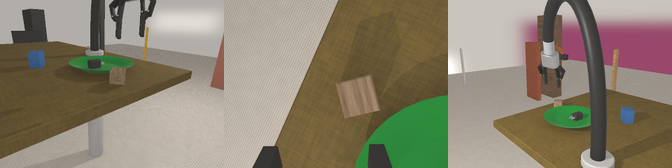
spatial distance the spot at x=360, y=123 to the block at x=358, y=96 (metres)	0.051
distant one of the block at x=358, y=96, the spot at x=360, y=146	spot at x=360, y=146
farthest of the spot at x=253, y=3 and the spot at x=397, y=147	spot at x=253, y=3
